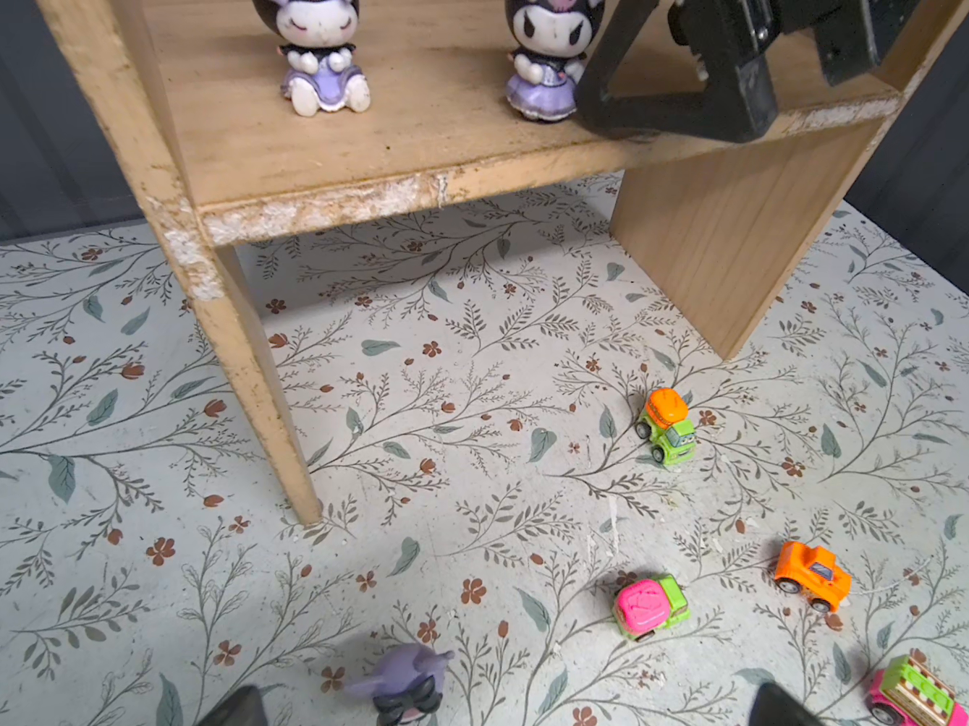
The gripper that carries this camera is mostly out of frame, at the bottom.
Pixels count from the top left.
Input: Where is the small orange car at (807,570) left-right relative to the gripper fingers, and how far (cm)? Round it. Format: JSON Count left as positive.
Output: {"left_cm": -20}
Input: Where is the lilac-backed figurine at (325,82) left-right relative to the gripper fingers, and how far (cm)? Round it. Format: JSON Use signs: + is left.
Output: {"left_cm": 7}
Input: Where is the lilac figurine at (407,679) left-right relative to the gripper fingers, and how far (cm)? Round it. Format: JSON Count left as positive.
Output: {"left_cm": 5}
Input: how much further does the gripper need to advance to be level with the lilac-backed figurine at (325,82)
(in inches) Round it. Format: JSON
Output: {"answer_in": 6}
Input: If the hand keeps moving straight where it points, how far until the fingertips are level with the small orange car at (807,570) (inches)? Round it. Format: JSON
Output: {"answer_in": 7}
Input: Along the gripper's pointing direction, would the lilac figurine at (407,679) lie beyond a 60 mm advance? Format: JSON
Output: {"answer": true}
